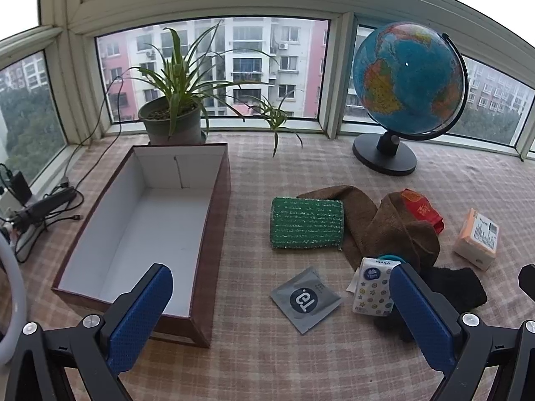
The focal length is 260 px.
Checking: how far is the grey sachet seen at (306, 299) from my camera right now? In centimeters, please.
That's 32.5 cm.
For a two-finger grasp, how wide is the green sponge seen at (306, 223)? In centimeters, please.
I'd put it at 8.1 cm.
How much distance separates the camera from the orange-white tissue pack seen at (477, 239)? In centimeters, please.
It's about 36.1 cm away.
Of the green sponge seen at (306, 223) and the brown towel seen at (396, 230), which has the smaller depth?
The brown towel.
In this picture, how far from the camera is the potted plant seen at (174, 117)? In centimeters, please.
Roughly 40.0 cm.
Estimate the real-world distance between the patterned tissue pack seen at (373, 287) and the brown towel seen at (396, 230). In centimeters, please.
Best guess: 9.0 cm.
